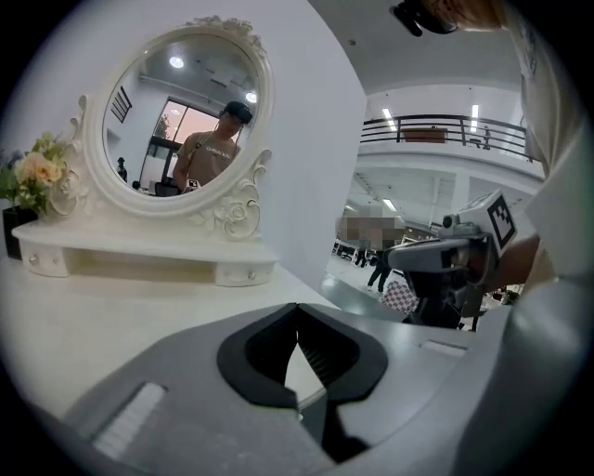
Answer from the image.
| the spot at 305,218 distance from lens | 69.5cm |
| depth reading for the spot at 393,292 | 234.4cm |
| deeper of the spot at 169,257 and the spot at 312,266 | The spot at 312,266 |
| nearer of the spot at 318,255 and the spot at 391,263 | The spot at 391,263 |
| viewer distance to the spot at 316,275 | 91.0cm |
